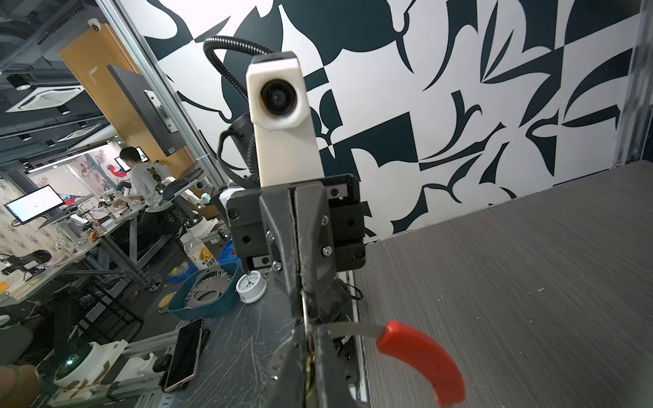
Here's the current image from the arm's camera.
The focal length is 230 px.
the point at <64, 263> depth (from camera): 227 centimeters.
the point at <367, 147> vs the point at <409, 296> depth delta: 12 centimeters.
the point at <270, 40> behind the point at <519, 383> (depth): 20 centimeters.
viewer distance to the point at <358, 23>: 50 centimeters.
